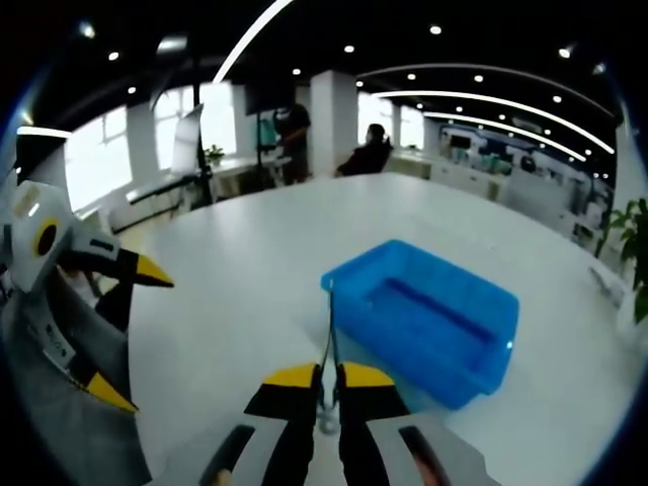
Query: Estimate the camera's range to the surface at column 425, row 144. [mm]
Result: Close to 4962 mm.
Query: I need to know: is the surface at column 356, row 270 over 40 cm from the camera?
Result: No
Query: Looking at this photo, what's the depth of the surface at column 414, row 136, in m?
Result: It's about 4.954 m away.
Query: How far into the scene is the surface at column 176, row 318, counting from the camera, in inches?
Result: Roughly 8.0 in from the viewpoint.
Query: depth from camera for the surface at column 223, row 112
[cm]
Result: 311.4 cm from the camera.
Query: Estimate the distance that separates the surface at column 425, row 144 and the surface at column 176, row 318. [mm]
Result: Somewhere around 6481 mm.
